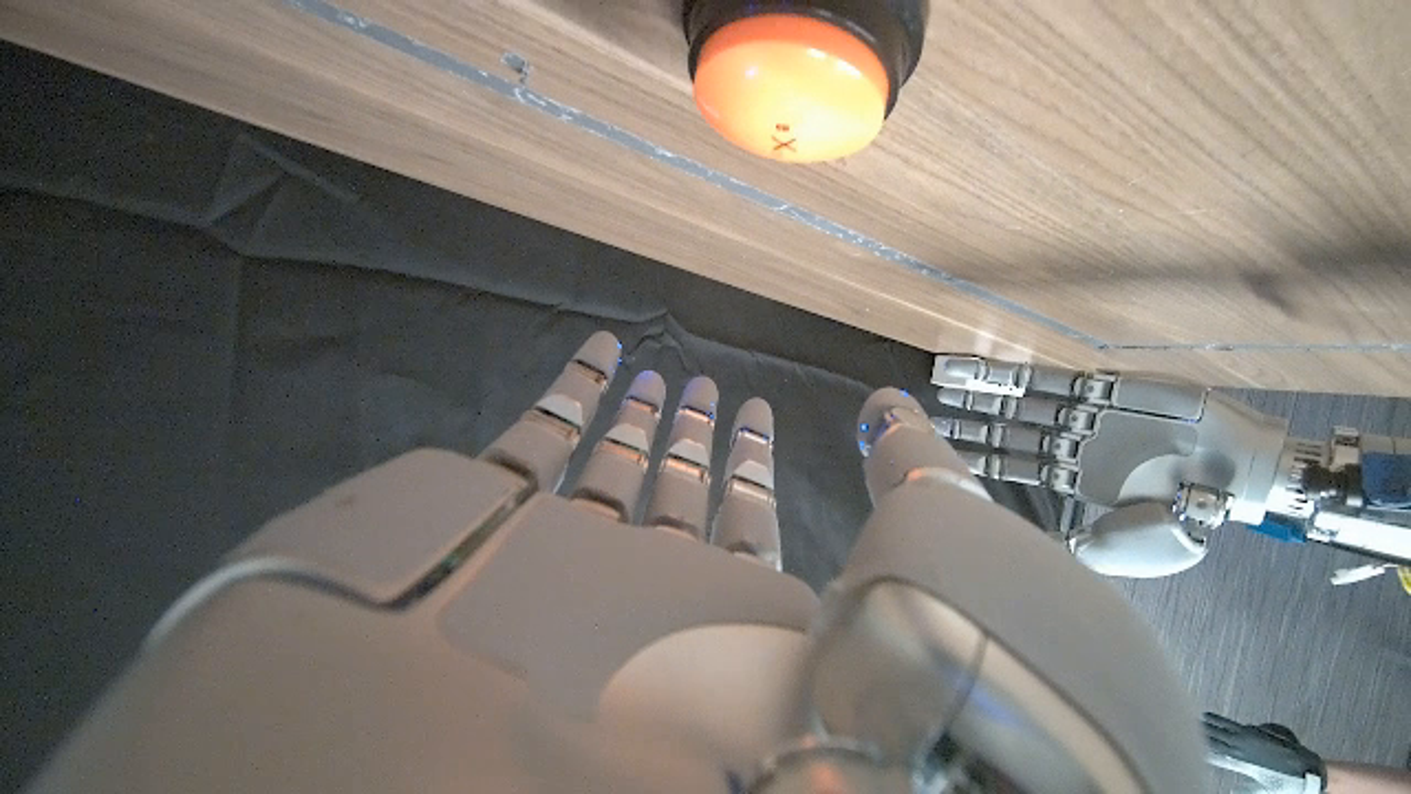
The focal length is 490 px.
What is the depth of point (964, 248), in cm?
34.9
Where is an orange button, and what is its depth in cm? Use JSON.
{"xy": [790, 76], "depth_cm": 15.7}
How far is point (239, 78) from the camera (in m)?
0.344
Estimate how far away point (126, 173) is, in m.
0.419
